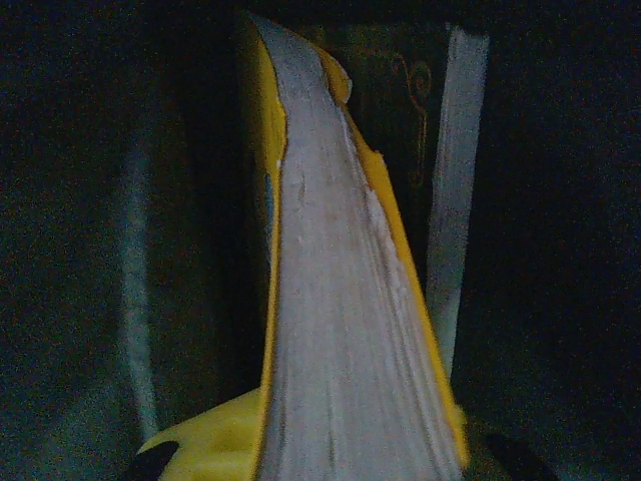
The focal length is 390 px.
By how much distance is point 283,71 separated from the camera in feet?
0.283

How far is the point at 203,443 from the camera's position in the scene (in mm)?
63

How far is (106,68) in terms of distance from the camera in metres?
0.145

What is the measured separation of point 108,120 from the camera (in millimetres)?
152

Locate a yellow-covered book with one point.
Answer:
(330, 301)

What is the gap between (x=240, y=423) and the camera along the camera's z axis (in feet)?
0.228

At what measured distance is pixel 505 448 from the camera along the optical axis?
59mm

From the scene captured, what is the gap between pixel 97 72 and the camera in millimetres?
143
